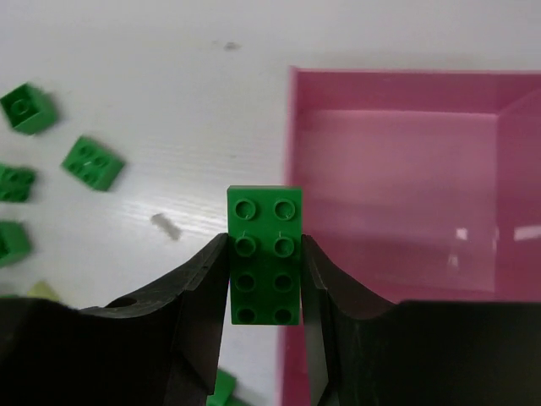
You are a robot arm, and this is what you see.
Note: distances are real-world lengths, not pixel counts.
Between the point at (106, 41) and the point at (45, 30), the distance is 63mm.
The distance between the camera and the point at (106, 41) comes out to 302mm.
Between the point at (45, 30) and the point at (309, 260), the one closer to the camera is the point at (309, 260).
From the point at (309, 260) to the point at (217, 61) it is 240mm.
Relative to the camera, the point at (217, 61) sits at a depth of 291mm.
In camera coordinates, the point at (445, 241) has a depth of 265mm.
